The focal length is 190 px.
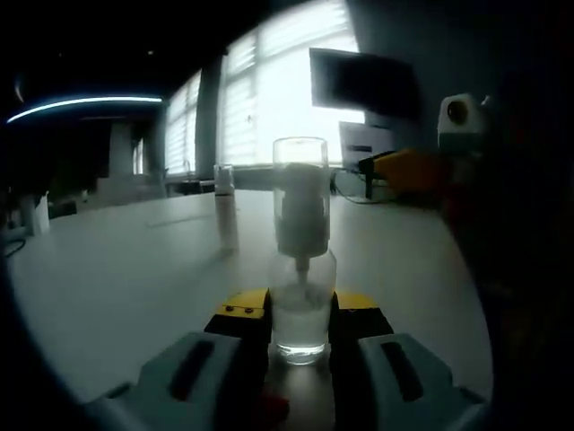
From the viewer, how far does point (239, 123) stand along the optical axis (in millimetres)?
1850

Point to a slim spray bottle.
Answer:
(225,206)

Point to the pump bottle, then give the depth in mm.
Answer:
(302, 305), 80 mm

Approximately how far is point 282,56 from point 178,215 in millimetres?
1760

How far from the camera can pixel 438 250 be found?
220 millimetres

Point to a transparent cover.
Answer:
(300, 193)

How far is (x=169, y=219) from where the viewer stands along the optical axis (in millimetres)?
441

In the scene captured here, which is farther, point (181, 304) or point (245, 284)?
point (245, 284)

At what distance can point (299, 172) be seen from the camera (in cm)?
7.4

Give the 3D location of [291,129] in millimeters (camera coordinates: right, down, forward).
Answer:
(2, -653, 1481)

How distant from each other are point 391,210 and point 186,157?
3125mm

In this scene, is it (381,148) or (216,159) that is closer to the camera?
(381,148)

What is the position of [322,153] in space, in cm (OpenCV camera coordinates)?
(1.3, -2.3, 7.5)

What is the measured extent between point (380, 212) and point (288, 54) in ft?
5.650

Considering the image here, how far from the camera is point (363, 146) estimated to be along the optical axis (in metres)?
0.896

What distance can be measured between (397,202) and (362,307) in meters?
0.673

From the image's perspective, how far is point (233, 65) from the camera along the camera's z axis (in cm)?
182.7

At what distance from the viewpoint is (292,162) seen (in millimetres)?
75

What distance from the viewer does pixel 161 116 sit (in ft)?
10.950

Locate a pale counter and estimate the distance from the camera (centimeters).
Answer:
[134, 269], 17.5 centimeters

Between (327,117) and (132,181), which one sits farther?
(327,117)
